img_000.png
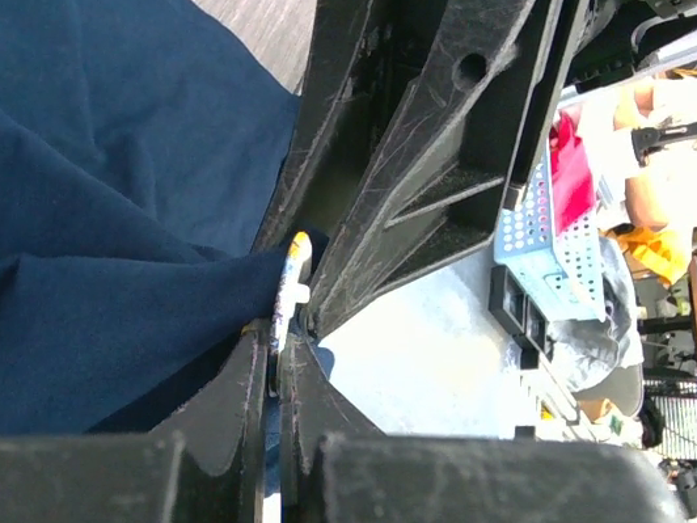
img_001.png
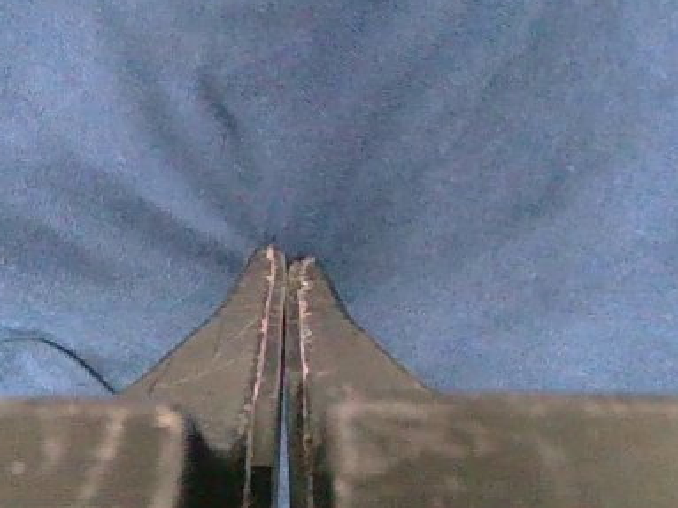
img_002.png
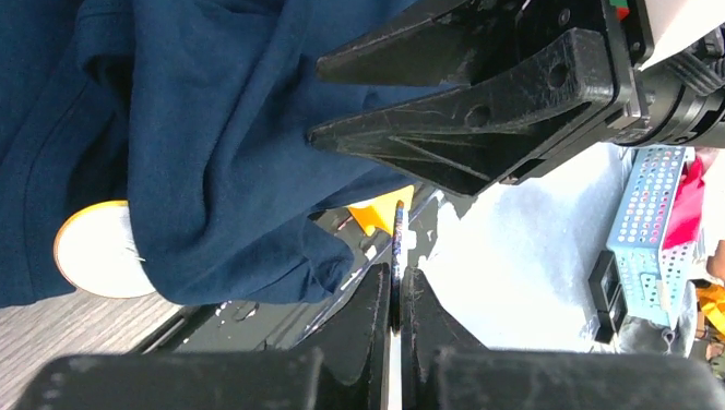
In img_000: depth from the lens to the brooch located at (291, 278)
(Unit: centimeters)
13.8 cm
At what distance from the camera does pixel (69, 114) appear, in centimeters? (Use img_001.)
14.4 cm
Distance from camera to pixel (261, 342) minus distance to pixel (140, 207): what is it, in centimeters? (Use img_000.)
-20.7 cm
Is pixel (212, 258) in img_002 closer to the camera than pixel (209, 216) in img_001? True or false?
false
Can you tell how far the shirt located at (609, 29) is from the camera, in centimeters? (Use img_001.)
12.7 cm
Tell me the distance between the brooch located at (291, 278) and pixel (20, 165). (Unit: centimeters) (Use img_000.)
23.0 cm
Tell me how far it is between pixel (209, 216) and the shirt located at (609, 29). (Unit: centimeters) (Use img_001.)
8.0 cm
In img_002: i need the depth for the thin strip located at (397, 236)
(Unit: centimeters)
14.5 cm
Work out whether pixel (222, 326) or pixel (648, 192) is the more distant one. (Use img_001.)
pixel (648, 192)
